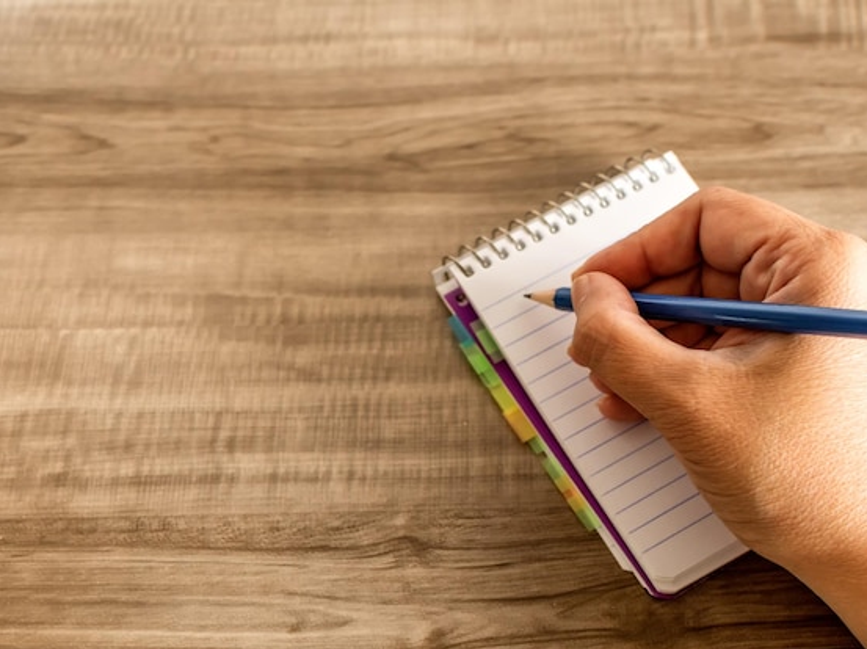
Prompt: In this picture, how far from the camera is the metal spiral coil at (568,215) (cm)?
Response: 44.1

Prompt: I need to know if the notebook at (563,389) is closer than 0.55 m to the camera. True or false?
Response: True.

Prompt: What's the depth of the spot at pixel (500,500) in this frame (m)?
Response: 0.415

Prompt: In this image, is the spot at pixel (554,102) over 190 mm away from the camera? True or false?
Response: True.

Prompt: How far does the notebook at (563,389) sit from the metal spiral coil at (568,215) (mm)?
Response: 56

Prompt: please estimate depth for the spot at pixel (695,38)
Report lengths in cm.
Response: 48.0

